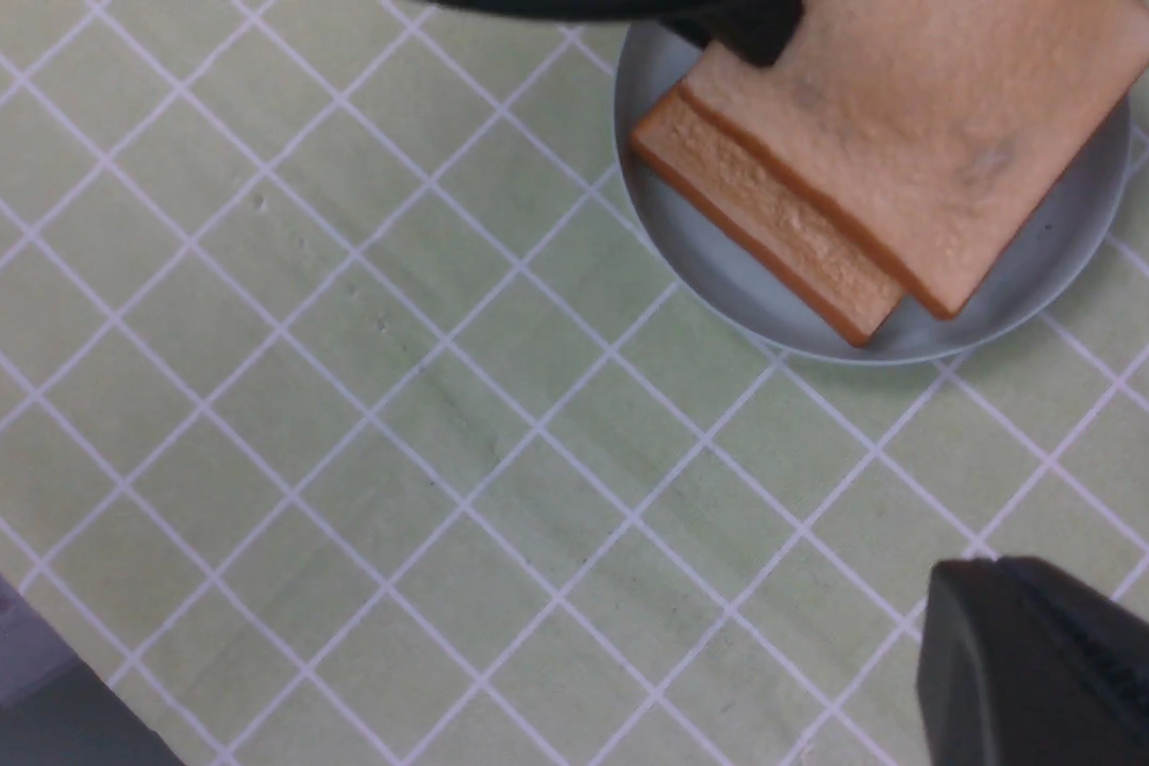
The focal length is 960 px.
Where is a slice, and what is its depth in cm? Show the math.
Location: (709, 168)
Endpoints: (648, 114), (883, 320)
Size in pixels = sqrt((883 - 648)^2 + (320 - 114)^2) = 313 px
True size ≈ 11.2 cm
Distance from the camera = focal length * true size / size in pixels = 960 * 11.2 / 313 = 34.4 cm
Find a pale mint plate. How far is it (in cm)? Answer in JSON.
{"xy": [1049, 253], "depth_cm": 35.5}
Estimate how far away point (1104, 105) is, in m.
0.316
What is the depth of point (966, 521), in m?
0.350
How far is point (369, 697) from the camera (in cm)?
34.4
